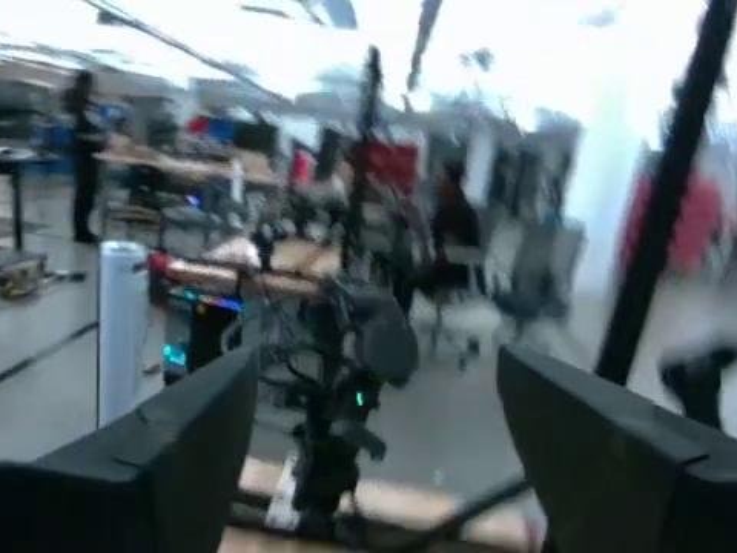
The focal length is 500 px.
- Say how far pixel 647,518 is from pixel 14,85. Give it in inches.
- approx. 200.5 inches
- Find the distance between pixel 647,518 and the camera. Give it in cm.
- approx. 6.7 centimeters
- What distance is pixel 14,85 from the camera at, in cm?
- approx. 388.3 centimeters
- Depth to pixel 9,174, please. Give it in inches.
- approx. 155.4 inches
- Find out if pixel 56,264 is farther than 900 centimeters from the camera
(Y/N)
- N
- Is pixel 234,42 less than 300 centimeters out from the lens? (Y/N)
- N
